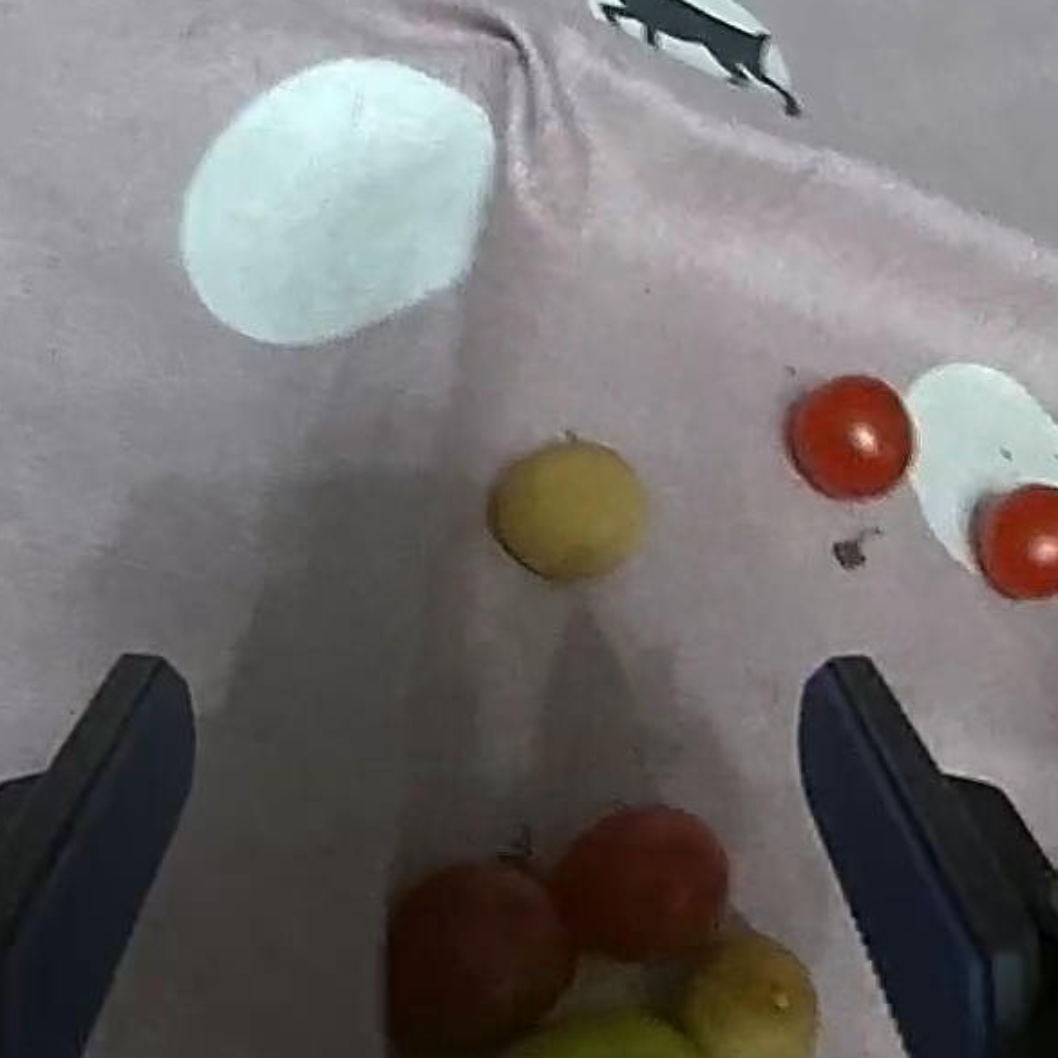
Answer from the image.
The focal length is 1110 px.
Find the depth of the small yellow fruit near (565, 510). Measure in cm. Maybe 19.7 cm.
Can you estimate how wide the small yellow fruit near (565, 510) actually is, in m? Something like 0.027 m.
